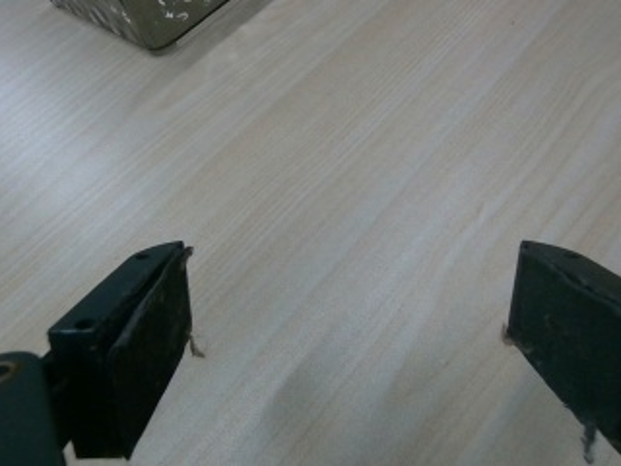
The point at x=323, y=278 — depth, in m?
0.15 m.
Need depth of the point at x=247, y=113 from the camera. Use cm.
20 cm.
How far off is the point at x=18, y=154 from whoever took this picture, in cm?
22 cm.
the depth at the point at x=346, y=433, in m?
0.12 m.
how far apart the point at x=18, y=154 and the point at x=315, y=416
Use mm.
208 mm.
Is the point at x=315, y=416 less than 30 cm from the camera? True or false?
True.
